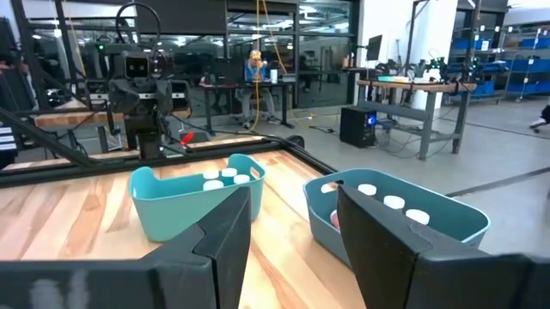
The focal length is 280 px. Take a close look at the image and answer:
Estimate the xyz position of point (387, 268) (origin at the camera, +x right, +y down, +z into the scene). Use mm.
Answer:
(31, 31, 75)

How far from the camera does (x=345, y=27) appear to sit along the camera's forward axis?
494.5 cm

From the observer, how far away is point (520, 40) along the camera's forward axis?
4873 mm

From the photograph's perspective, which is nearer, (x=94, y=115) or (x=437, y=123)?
(x=94, y=115)

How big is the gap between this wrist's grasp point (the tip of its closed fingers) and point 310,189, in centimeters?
29.8

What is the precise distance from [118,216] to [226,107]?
421.4 centimetres

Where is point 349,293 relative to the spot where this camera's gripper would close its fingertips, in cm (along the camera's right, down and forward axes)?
(7.2, 13.5, 19.1)

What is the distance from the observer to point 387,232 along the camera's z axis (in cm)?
7.4

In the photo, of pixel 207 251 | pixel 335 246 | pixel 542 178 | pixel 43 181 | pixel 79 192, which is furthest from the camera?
pixel 542 178

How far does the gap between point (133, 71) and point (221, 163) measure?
11.43 inches

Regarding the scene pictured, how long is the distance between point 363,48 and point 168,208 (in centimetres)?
425.7

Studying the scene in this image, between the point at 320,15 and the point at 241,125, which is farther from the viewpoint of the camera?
the point at 320,15

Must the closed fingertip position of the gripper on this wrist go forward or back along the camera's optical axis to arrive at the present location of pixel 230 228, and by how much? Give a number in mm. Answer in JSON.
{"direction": "back", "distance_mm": 37}

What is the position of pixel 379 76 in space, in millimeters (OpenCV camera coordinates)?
(1345, -960, 3534)

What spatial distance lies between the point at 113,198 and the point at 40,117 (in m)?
1.351

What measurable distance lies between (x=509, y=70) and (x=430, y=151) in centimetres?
339.7

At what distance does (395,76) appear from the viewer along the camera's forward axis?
339.6cm

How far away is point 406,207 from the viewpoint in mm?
410

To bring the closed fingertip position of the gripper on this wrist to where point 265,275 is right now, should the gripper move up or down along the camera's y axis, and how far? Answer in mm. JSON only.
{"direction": "down", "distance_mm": 128}

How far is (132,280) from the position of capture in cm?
3.5

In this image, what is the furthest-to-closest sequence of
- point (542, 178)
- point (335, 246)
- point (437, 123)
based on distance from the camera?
point (437, 123) → point (542, 178) → point (335, 246)

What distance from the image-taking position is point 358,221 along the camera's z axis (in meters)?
0.091

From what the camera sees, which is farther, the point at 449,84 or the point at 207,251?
the point at 449,84

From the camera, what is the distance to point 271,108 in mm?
4410

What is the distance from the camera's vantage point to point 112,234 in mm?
420

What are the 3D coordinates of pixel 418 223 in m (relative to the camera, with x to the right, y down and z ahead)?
(0.039, 0.019, 0.076)

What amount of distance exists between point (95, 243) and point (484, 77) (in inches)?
247.53
